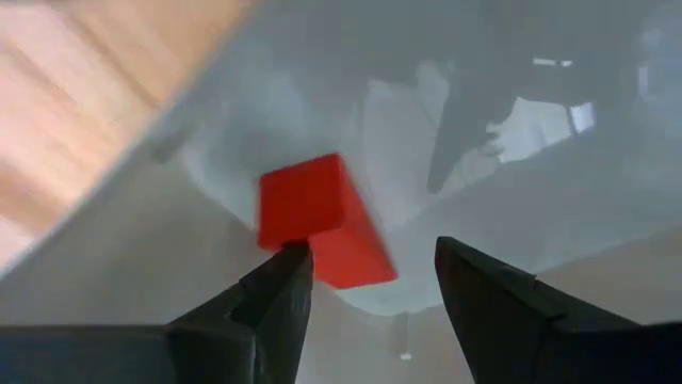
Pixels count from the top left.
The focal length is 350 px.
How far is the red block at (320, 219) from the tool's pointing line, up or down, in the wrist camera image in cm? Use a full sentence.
To bring the jaws onto the red block at (320, 219) vertically in the wrist view, the gripper should travel 1.2 centimeters up.
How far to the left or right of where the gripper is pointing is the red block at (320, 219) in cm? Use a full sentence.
The lateral shift required before the jaws line up with the red block at (320, 219) is 1.9 centimeters left.
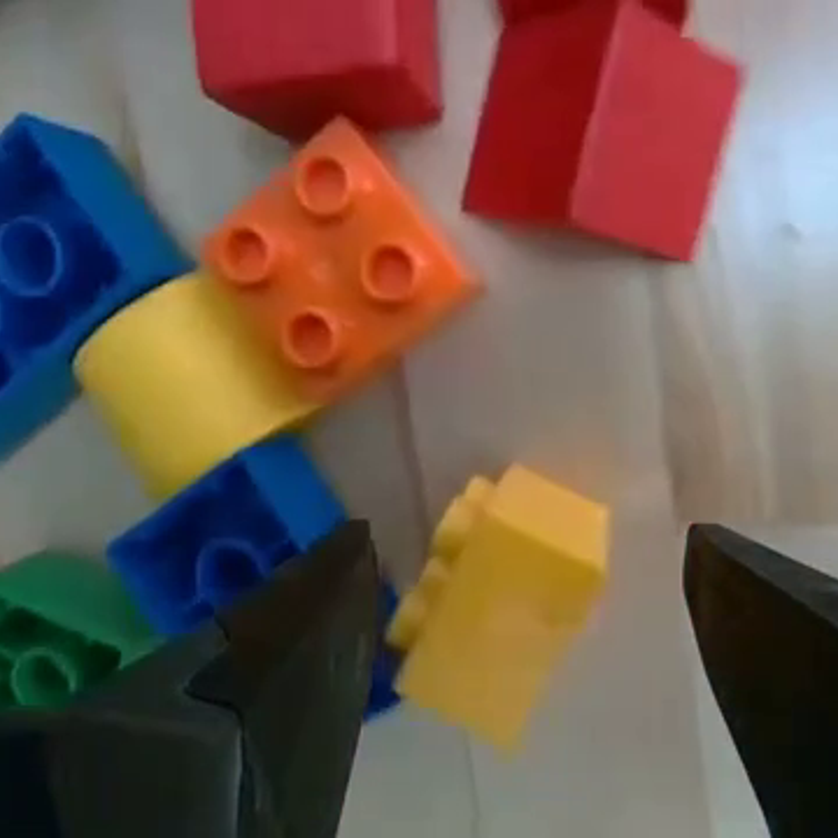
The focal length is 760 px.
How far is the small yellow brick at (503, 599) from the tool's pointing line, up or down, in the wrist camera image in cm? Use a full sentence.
To bring the jaws onto the small yellow brick at (503, 599) vertically in the wrist view, the gripper should travel 0.5 centimeters down.
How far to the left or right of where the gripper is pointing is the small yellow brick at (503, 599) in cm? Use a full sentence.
The lateral shift required before the jaws line up with the small yellow brick at (503, 599) is 0.5 centimeters left.
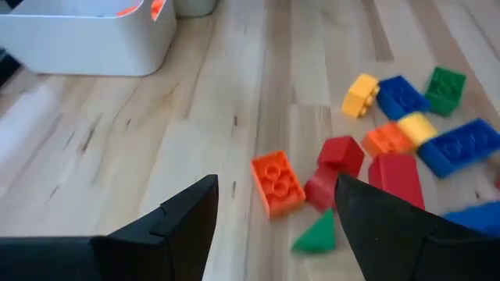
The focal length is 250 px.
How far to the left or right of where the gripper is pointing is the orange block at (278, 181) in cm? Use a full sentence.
The lateral shift required before the jaws line up with the orange block at (278, 181) is 1.1 centimeters right.
